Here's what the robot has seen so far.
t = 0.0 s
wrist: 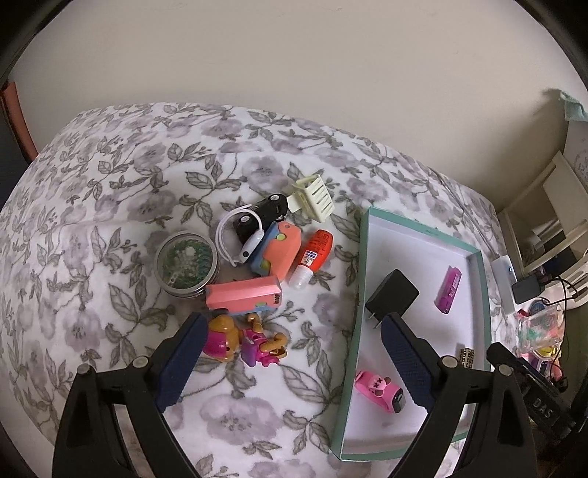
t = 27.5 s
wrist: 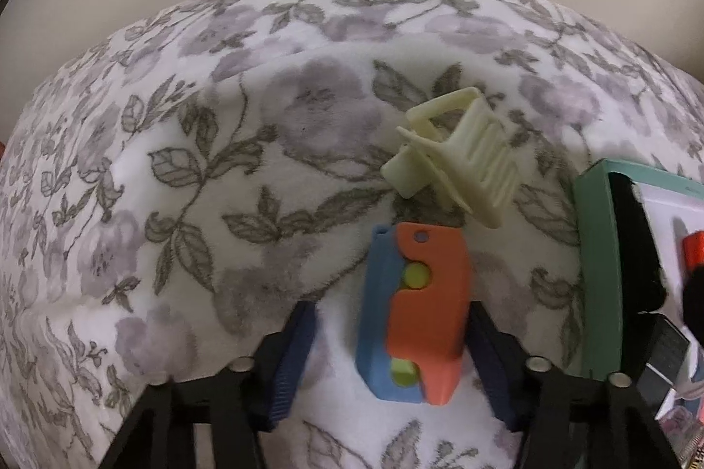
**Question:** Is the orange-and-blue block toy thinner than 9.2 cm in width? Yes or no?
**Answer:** Yes.

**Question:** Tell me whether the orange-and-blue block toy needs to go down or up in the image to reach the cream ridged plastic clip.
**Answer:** Up.

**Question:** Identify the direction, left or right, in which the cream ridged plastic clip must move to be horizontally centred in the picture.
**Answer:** Left.

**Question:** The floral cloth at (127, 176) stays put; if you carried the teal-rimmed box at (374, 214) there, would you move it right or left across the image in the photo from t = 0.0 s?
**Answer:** Left.

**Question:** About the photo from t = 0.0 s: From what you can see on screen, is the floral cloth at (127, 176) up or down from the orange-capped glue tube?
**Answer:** Up.

